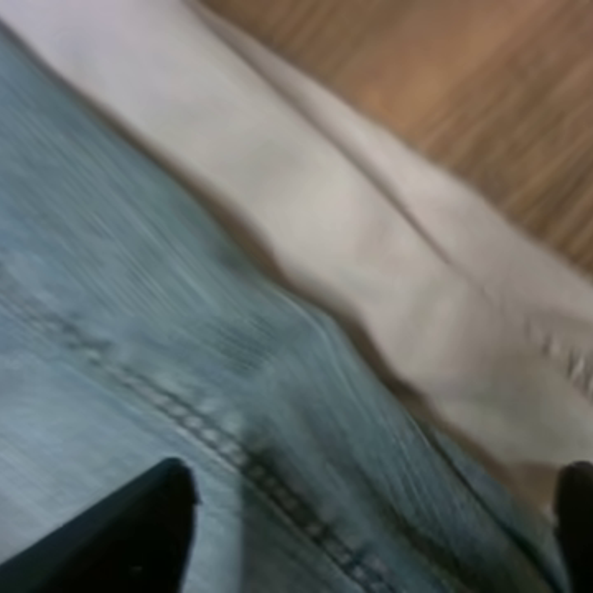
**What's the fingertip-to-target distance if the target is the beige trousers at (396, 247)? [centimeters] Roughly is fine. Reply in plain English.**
The gap between the jaw tips and the beige trousers at (396, 247) is about 6cm.

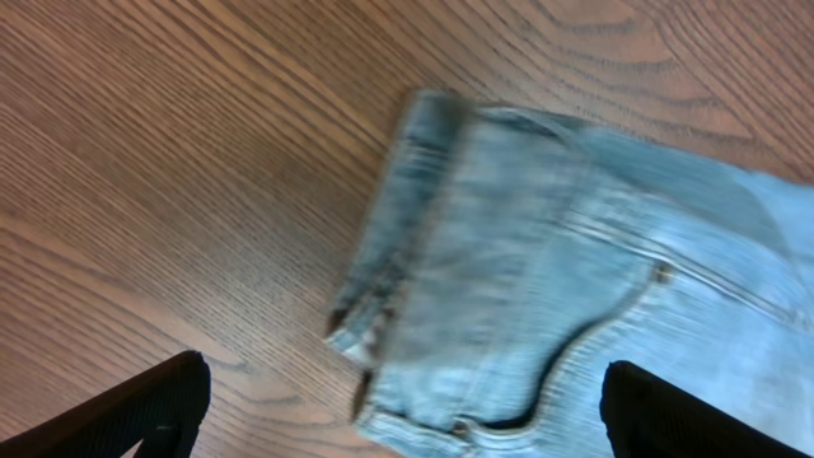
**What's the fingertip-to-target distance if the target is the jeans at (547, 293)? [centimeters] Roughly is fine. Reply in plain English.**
The gap between the jaw tips and the jeans at (547, 293) is about 17cm.

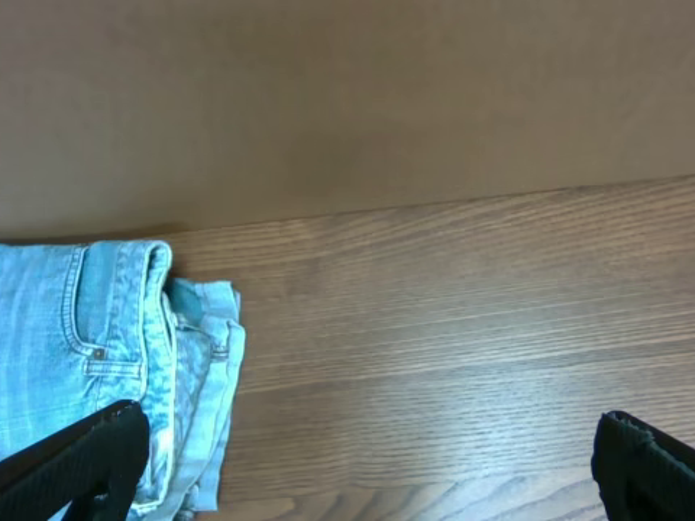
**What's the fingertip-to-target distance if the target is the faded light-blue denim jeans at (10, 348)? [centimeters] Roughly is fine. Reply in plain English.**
The gap between the jaw tips and the faded light-blue denim jeans at (10, 348) is about 43cm.

